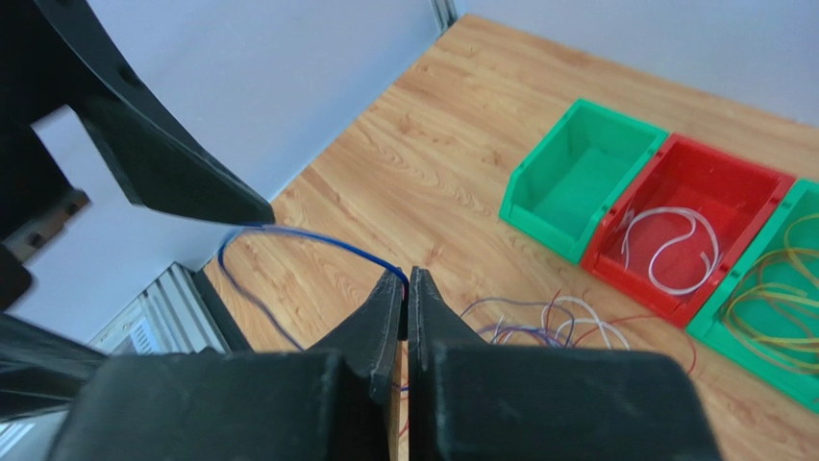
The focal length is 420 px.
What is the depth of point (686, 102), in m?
0.568
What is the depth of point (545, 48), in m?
0.704
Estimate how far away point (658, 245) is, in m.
0.488
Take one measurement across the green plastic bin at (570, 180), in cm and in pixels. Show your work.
True size: about 18.3 cm
Edge pixels: (532, 236), (618, 113)
Size in the image = sqrt((618 - 532)^2 + (236 - 113)^2) = 150 px
